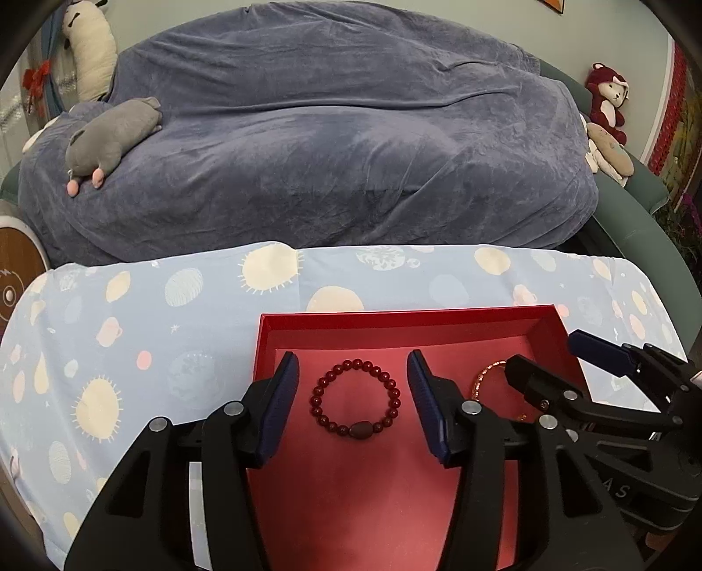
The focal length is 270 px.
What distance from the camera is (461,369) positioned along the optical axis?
0.664 feet

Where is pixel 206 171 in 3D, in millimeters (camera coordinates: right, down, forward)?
(-357, -281, 554)

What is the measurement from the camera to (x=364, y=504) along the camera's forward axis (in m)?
0.135

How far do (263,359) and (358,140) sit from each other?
2.014 ft

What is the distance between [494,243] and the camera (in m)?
0.808

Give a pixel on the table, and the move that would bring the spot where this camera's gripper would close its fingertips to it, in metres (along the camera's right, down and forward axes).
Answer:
(132, 316), offset (-0.225, -0.002, 0.078)

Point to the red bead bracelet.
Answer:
(356, 404)

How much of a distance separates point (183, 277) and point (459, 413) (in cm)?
27.8

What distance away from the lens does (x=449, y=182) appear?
25.84 inches

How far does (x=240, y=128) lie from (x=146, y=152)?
310 mm

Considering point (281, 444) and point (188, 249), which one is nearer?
point (281, 444)

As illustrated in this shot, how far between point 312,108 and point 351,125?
0.223m

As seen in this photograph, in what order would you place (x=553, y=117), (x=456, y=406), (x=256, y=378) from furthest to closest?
(x=553, y=117), (x=256, y=378), (x=456, y=406)

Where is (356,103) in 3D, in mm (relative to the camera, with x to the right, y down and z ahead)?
(19, -644, 802)

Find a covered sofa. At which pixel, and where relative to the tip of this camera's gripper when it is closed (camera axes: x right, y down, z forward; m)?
[351,154], offset (0.000, -0.351, 0.470)

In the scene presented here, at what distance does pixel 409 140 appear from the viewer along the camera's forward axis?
634 mm

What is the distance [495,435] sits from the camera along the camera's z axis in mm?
61

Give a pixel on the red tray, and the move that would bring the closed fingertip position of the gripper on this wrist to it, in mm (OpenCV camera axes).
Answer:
[408, 315], offset (39, -14, 52)

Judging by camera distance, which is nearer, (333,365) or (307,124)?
(333,365)

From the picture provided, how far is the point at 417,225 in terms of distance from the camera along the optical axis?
740 millimetres

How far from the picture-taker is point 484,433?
6.3 centimetres
